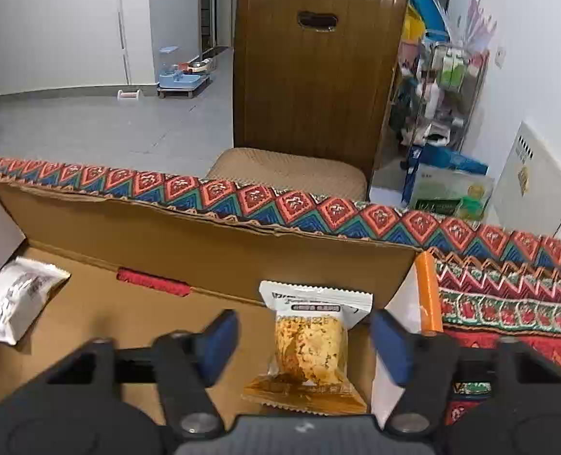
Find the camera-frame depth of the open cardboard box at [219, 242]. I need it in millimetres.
191 millimetres or so.
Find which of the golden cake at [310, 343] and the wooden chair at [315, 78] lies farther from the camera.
The wooden chair is further.
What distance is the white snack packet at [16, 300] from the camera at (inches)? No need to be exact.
7 inches from the camera.
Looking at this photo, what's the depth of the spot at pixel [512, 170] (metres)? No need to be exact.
The spot at pixel [512, 170] sits about 0.98 metres away.
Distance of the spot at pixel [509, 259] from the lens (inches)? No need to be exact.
10 inches from the camera.
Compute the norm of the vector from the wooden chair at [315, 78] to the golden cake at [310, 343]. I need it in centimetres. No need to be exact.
It's about 72 centimetres.
